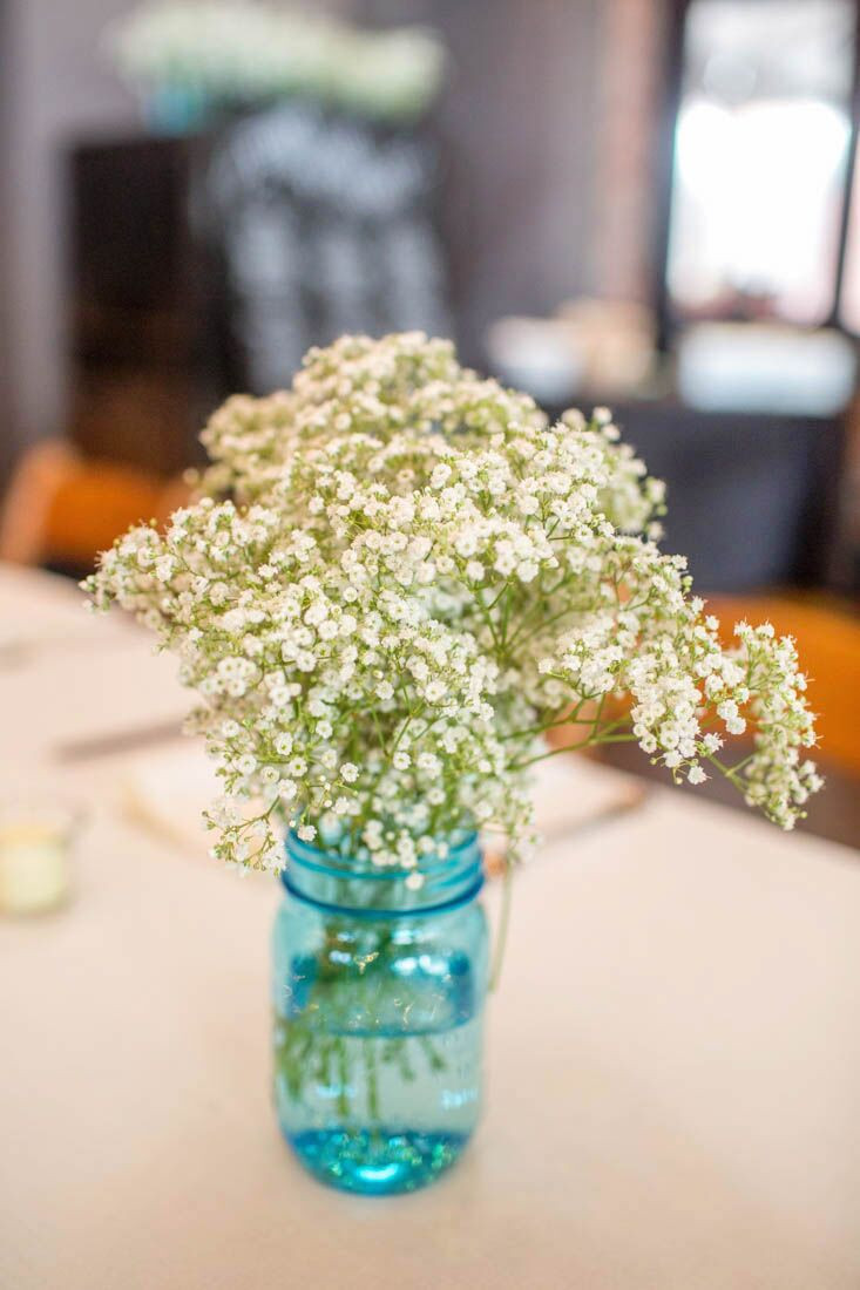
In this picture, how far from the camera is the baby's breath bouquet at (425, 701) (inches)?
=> 24.6 in
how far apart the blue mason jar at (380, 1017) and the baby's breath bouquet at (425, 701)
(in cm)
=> 13.1 cm
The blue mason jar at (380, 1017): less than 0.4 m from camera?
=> No
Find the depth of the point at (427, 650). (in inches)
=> 24.2 in
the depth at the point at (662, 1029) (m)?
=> 0.813 m
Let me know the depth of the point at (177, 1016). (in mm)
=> 815 mm
